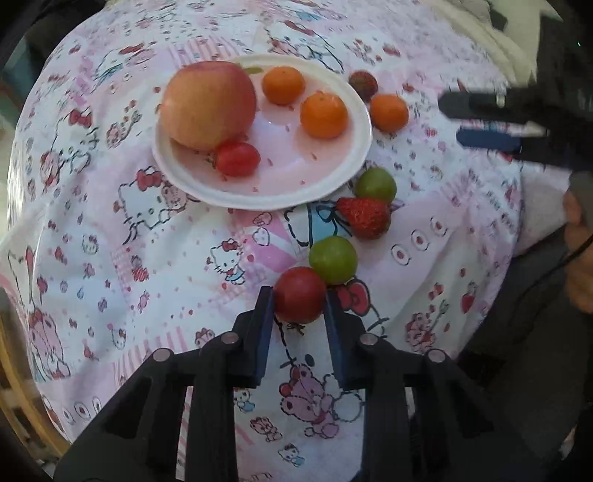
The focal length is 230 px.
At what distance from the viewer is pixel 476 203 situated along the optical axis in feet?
0.643

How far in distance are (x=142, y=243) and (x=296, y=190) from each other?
0.429 feet

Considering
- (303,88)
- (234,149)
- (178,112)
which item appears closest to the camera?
(178,112)

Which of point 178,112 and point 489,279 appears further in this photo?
point 489,279

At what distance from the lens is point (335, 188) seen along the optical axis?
16.1 cm

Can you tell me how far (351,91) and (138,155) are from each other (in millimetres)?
213

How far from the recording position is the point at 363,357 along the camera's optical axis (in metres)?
0.070

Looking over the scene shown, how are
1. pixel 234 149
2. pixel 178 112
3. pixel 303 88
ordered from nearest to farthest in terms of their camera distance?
pixel 178 112 < pixel 234 149 < pixel 303 88

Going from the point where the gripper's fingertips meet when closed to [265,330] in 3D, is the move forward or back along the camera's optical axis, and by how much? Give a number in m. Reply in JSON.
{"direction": "back", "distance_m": 0.042}

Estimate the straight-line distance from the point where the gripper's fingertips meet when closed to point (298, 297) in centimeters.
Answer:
1.1

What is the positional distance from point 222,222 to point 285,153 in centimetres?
8.5

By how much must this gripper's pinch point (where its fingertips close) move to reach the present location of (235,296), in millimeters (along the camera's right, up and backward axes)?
(-39, -2, -5)

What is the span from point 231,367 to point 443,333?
193 millimetres

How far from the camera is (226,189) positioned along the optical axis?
16.5cm

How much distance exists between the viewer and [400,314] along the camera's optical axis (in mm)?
154

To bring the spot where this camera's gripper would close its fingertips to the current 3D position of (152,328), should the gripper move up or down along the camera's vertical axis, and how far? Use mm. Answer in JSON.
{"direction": "down", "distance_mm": 28}

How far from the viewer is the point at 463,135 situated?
14.2 cm

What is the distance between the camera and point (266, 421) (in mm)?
116

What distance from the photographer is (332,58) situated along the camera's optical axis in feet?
0.712

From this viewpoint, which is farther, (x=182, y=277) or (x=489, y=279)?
(x=489, y=279)

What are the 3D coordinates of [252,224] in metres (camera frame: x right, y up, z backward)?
(-0.032, 0.010, -0.159)

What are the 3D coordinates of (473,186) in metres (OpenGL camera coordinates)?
(0.207, 0.061, -0.207)

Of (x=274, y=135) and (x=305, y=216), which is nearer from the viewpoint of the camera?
(x=305, y=216)

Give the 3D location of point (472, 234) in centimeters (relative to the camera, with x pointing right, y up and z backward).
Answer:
(17.1, 0.3, -17.7)

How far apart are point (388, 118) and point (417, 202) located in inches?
3.50

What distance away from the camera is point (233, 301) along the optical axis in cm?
13.5

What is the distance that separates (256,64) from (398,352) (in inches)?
11.20
